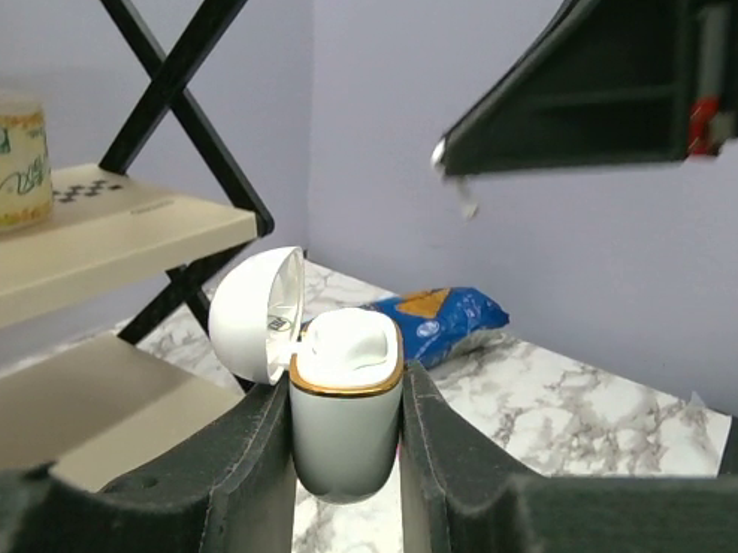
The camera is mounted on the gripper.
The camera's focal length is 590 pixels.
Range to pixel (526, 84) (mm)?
210 millimeters.
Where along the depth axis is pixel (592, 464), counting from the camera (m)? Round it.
0.59 meters.
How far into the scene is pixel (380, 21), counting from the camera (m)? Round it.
0.86 meters.
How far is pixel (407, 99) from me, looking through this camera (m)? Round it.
0.87 meters.
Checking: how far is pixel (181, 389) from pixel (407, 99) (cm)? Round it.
53 centimeters.
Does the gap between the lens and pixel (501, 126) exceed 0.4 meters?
No.
